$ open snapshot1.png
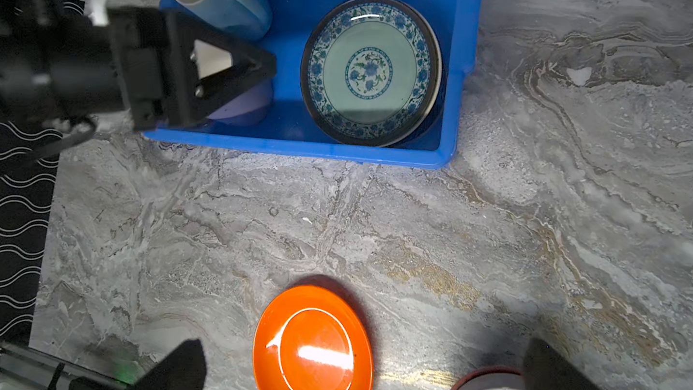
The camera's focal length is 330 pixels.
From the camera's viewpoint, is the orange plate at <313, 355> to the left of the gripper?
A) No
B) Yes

B

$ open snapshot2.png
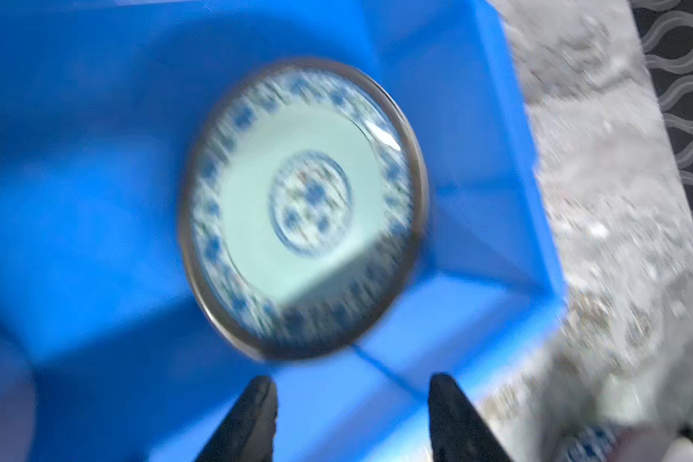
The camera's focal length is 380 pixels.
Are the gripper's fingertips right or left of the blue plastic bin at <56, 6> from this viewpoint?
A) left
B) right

B

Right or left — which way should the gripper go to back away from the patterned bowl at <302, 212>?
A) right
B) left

A

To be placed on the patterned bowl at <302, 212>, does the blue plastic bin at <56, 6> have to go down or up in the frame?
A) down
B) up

A

